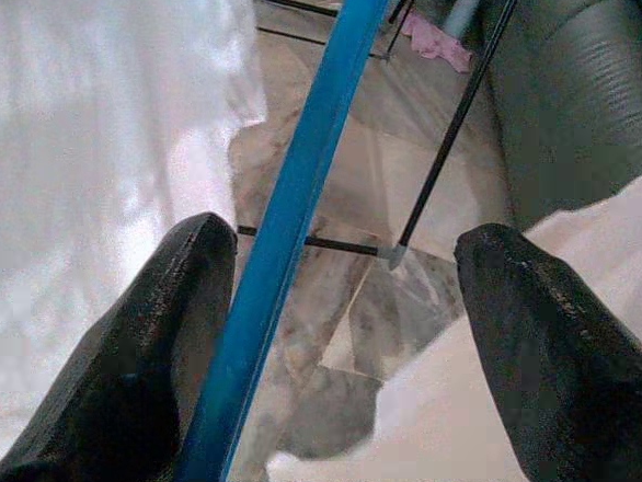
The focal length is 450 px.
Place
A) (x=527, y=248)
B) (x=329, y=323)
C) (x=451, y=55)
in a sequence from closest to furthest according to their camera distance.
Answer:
(x=527, y=248) < (x=329, y=323) < (x=451, y=55)

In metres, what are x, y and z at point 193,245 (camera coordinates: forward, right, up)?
(0.082, -0.024, -0.001)

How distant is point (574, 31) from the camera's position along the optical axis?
0.846m

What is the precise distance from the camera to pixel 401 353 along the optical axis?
2.677 feet

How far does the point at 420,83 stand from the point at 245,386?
1184mm

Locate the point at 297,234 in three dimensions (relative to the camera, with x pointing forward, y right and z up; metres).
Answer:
(0.095, -0.005, 0.001)

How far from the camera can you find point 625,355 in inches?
2.35

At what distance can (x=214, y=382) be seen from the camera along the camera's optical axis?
7.1 cm

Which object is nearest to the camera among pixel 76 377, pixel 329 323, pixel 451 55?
pixel 76 377

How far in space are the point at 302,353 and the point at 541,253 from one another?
71.9cm

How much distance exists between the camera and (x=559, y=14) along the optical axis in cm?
88.0

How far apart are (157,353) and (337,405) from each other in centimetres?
73.6

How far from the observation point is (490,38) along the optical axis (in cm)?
65.2

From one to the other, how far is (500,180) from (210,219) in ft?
3.453

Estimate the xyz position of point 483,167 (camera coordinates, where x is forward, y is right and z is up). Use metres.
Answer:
(1.048, 0.384, 0.174)

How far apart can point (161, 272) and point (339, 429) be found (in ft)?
2.381

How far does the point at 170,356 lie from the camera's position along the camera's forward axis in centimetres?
6.2

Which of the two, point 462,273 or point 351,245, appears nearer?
point 462,273

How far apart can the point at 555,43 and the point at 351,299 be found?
2.133 ft

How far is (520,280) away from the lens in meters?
0.075

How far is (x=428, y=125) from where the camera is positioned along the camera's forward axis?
1081 mm

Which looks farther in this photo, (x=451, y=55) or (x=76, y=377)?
(x=451, y=55)

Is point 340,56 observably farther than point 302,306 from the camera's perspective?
No
